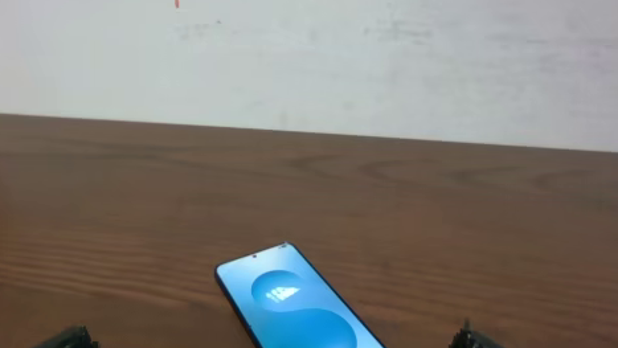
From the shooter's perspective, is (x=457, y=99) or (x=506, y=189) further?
(x=457, y=99)

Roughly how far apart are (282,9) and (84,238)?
355 millimetres

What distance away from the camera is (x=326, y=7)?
1.770 feet

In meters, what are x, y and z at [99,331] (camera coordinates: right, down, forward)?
(-0.149, 0.112, 0.288)

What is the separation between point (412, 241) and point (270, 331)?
0.576ft

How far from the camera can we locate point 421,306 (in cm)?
33.3

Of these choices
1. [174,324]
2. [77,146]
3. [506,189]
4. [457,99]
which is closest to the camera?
[174,324]

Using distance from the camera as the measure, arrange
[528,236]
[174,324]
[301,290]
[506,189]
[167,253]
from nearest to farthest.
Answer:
[174,324] → [301,290] → [167,253] → [528,236] → [506,189]

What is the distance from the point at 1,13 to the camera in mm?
554

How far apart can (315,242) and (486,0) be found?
361 mm

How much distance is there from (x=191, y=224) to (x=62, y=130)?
31.6 centimetres

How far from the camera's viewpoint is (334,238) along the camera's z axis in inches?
15.89

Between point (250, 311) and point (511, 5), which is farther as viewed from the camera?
point (511, 5)

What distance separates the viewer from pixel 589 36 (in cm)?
55.0

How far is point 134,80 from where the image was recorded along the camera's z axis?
59.1 cm

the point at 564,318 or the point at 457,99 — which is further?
the point at 457,99

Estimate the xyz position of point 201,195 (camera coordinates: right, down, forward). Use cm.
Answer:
(-11.6, 2.3, 45.6)

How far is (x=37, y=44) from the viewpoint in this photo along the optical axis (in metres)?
0.572

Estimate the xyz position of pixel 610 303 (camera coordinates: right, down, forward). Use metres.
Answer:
(0.239, 0.104, 0.352)

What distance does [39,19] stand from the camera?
556 millimetres

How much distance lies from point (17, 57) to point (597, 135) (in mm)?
807

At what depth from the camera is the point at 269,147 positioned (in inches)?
22.41

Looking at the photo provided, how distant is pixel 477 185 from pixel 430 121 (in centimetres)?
13.3
